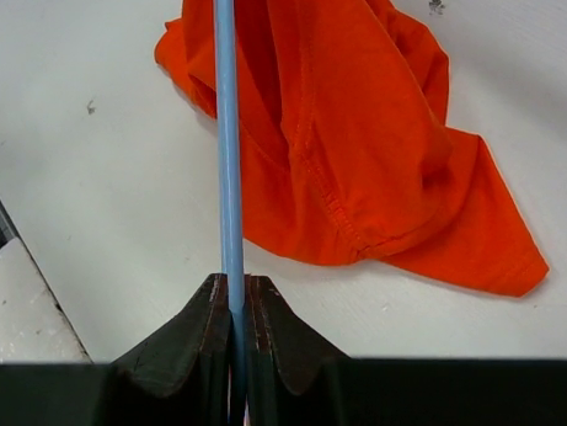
Point x=127, y=302 — depth? Tell me briefly. 16.4 inches.
Farther one, point x=373, y=36 or point x=0, y=86? Tell me briefly. It would be point x=0, y=86.
Estimate the camera's range to point x=273, y=187. Tell me briefly. 14.9 inches from the camera.
Point x=0, y=86 to point x=198, y=339, how far? Tell me briefly. It comes to 23.4 inches.
Estimate how far point x=504, y=175 lies from point x=76, y=166 in the physical scene. Tell me briefly. 15.5 inches or so.
distance camera point x=76, y=166
Tell me briefly. Approximately 19.0 inches.
In terms of depth, which comes first from the camera: point x=504, y=175 or point x=198, y=339? Tell me briefly. That's point x=198, y=339.
